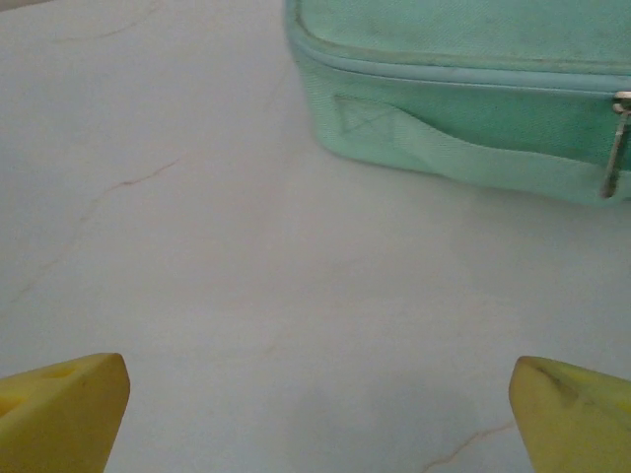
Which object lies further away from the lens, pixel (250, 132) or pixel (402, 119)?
Pixel (250, 132).

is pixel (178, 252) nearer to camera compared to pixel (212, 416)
No.

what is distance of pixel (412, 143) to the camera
Approx. 199 mm.

